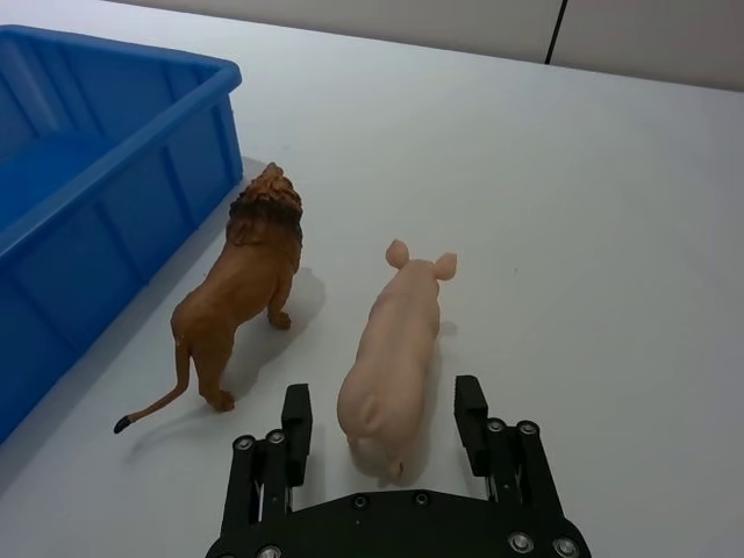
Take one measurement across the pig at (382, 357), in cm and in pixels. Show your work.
True size ≈ 2.8 cm
Edges: (357, 352), (430, 368)
Apparent size = sqrt((430 - 357)^2 + (368 - 352)^2) = 75 px
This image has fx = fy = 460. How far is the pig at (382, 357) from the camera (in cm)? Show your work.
Distance from the camera = focal length * true size / apparent size = 460 * 2.8 / 75 = 17.2 cm
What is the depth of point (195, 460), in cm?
18.3
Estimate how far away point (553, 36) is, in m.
0.43
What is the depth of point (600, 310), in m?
0.24
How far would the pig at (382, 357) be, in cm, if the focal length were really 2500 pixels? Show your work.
Distance from the camera = focal length * true size / apparent size = 2500 * 2.8 / 75 = 93.3 cm
